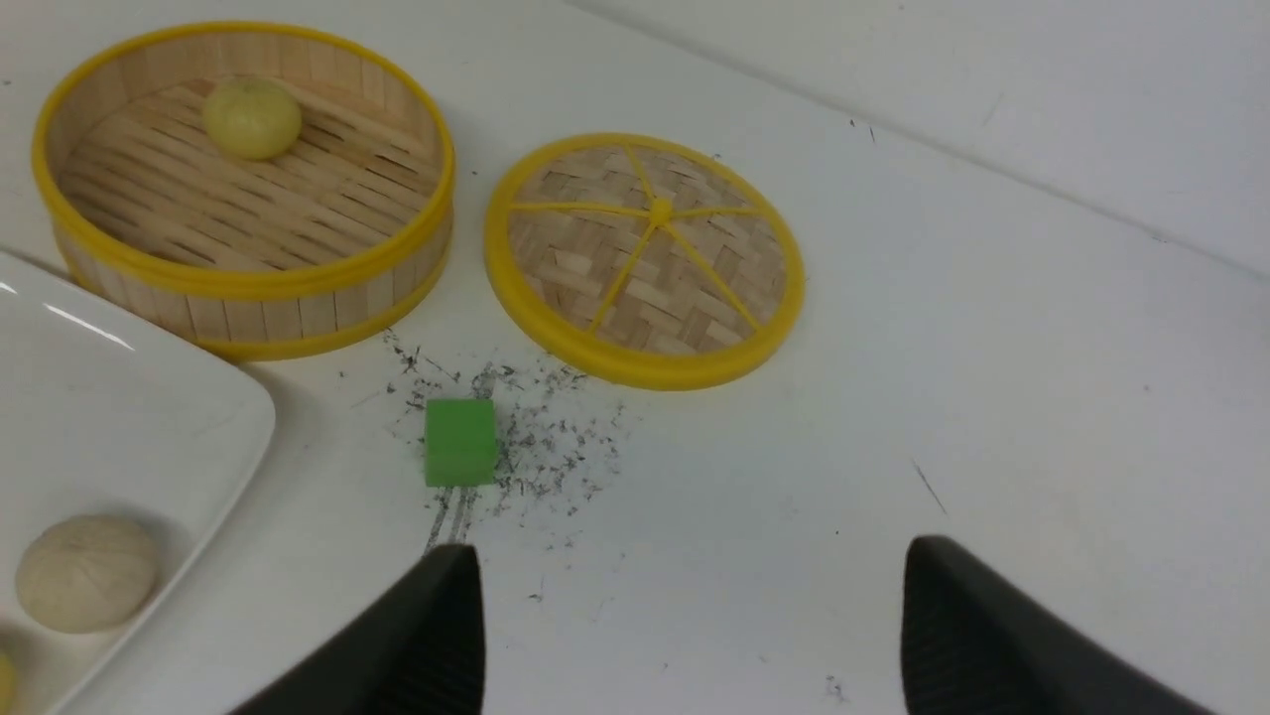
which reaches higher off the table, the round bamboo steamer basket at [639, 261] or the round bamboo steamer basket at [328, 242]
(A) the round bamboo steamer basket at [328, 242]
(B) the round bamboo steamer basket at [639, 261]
A
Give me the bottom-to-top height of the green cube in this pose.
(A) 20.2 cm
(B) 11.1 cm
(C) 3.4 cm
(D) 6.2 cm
C
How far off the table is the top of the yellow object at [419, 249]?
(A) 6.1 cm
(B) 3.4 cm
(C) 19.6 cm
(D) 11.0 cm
A
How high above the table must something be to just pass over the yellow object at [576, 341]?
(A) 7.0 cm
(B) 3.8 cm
B
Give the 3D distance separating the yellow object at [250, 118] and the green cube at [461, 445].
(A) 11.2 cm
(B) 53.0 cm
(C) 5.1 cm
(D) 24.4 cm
D
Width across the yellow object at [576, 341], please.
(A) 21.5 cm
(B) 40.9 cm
A
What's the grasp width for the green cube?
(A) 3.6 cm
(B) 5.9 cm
A
